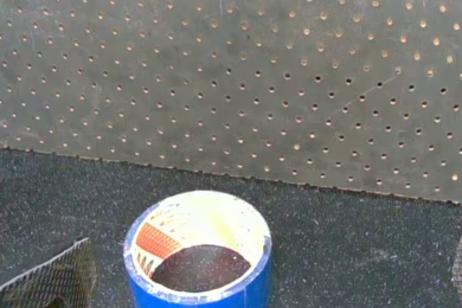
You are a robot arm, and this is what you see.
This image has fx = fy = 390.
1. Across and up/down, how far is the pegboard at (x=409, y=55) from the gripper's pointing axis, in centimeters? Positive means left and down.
(-10.3, 2.6)
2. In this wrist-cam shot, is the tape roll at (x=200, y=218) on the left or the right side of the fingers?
left
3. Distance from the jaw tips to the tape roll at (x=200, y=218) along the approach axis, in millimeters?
141
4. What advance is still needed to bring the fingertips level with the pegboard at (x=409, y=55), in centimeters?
23.1
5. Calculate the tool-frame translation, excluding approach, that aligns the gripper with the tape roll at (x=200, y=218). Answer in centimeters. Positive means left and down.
(5.8, 12.1)
